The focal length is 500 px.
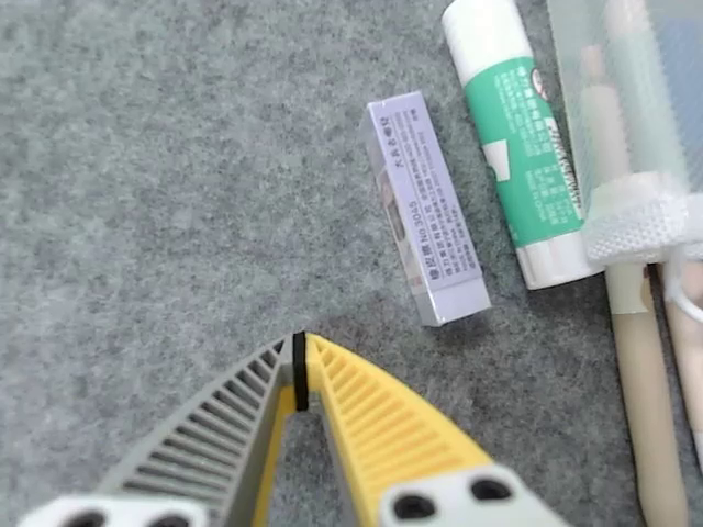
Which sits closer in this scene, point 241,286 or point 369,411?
point 369,411

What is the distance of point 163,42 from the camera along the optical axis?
0.141m

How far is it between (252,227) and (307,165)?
23mm

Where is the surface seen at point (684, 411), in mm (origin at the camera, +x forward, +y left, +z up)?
(139, -96, -43)

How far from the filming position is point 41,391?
0.421 ft

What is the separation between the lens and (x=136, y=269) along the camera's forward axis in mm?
133

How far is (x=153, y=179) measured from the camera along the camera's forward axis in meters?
0.136

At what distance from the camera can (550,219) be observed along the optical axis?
0.125 m

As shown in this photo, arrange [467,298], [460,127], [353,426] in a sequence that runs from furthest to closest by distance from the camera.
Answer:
1. [460,127]
2. [467,298]
3. [353,426]

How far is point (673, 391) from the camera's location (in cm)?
13.9

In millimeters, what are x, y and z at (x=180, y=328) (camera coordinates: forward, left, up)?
(132, 42, -19)

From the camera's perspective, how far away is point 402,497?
2.86 inches

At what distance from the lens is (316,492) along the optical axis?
0.424 feet

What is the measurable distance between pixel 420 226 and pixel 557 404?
63 mm

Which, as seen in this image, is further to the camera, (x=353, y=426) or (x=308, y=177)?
(x=308, y=177)

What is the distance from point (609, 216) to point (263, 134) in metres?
0.090

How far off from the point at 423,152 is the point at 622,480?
0.104 meters

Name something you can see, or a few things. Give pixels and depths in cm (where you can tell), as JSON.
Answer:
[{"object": "glue stick", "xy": [523, 165], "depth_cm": 12.7}, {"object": "pouch", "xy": [626, 98]}, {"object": "pencil", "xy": [648, 395], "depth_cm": 13.2}, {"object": "eraser", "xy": [427, 224], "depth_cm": 12.4}]
